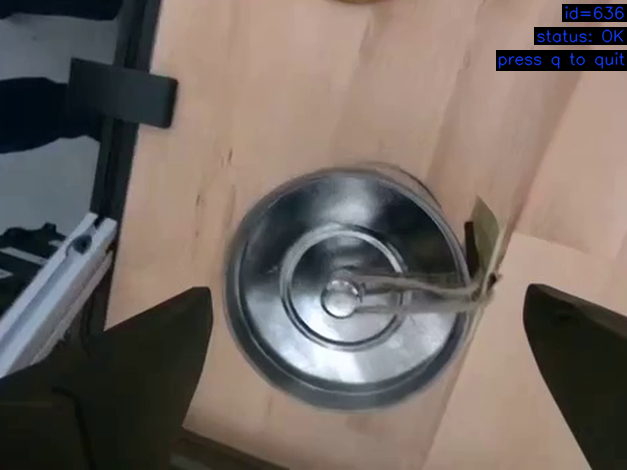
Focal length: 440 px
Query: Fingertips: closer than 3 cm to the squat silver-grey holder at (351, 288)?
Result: Yes
